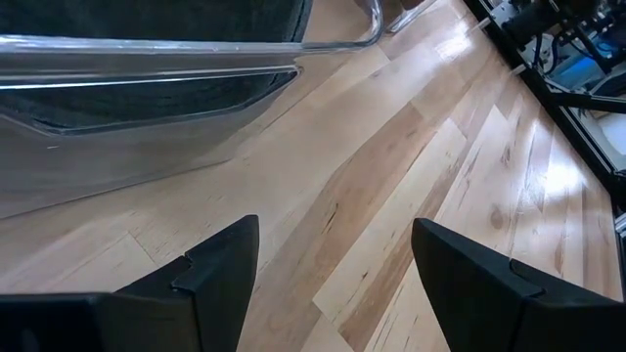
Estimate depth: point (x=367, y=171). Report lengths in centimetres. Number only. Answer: 24.1
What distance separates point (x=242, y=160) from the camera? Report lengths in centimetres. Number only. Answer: 18.4
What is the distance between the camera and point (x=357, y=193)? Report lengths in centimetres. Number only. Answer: 22.6
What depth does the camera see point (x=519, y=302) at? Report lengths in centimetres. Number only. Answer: 6.0
